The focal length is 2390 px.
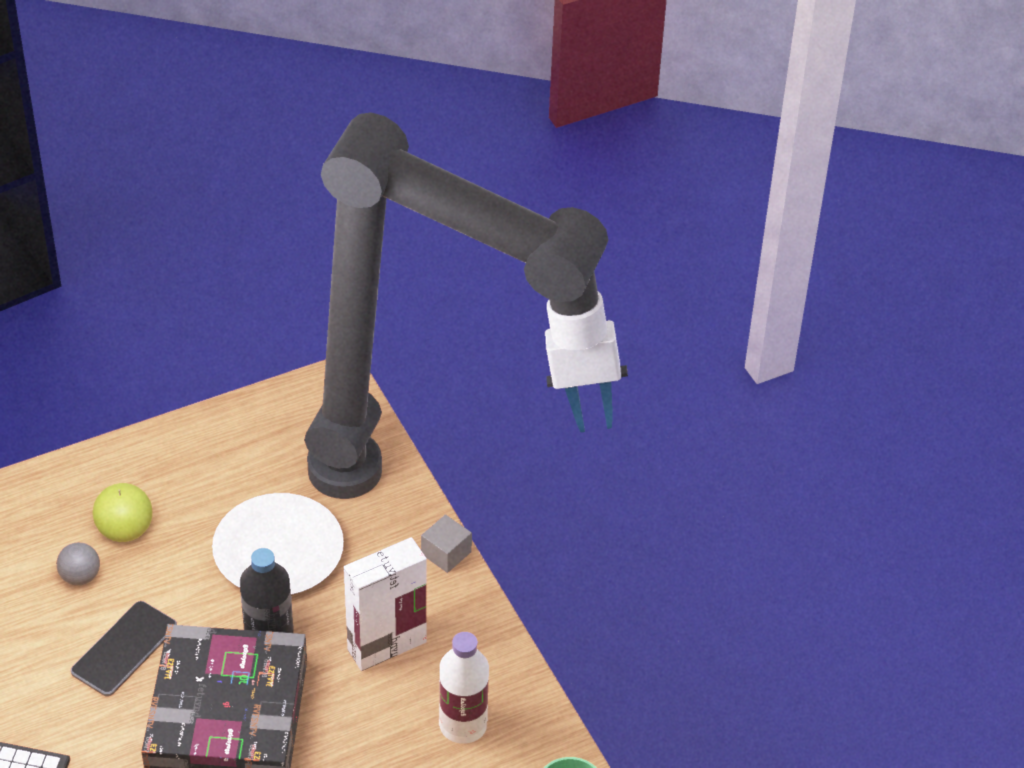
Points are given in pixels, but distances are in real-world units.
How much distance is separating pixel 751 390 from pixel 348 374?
1.544m

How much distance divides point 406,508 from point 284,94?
195.7 centimetres

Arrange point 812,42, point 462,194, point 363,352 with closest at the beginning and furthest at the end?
point 462,194 → point 363,352 → point 812,42

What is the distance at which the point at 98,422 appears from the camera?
439.1 centimetres

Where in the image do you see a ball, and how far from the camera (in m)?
(78,563), 3.108 m

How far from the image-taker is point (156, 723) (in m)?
2.932

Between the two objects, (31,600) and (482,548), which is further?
(482,548)

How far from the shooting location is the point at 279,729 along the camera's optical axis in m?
2.931

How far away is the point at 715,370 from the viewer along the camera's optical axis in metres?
4.518

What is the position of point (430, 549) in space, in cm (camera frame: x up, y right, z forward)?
(-22.0, -10.8, 317.0)

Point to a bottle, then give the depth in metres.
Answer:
[266, 594], 2.996 metres

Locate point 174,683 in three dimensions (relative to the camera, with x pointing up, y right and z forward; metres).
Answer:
(-0.373, -0.420, 2.973)

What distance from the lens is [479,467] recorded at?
14.246 feet

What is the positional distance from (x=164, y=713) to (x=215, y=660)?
9.8 centimetres

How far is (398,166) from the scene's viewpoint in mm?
2814

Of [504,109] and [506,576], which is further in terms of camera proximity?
[504,109]

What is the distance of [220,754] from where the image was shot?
290.5 cm

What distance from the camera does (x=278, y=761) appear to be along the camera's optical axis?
9.516 feet

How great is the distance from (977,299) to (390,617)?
2012mm
